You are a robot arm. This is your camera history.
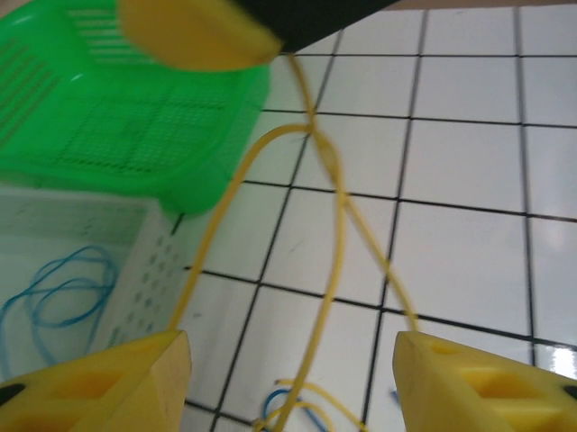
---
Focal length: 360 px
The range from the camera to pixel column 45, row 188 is 0.299 m.
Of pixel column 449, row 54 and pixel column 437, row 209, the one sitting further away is pixel column 449, row 54.
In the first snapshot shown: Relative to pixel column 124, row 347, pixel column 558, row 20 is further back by 0.311 m.
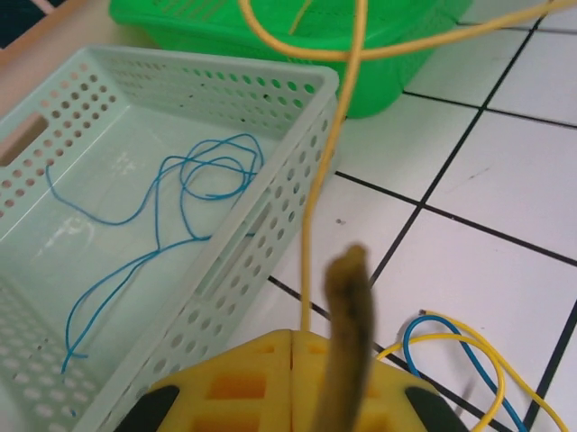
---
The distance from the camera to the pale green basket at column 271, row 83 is 0.264 m.
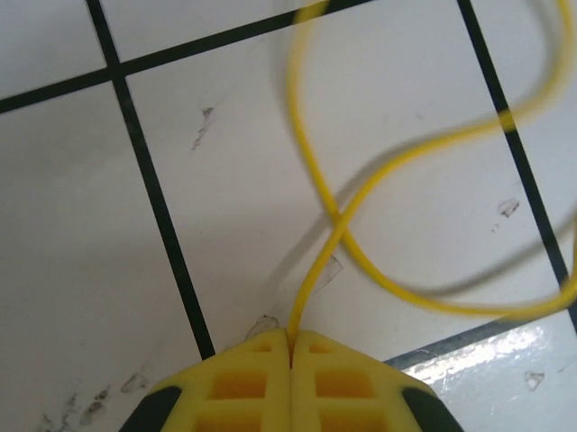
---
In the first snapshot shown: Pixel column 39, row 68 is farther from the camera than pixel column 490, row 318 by 0.217 m.
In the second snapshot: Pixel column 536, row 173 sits 0.233 m from the camera.
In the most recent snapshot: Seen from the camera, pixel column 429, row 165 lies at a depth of 0.099 m.
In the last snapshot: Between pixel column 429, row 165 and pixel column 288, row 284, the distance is 0.051 m.
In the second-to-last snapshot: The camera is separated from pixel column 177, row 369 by 0.200 m.
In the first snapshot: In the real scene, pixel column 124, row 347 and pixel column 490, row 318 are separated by 0.251 m, point to point.
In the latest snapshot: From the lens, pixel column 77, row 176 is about 0.095 m away.
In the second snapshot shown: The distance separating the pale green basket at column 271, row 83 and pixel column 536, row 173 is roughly 0.192 m.
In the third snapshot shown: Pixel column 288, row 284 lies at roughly 0.096 m from the camera.
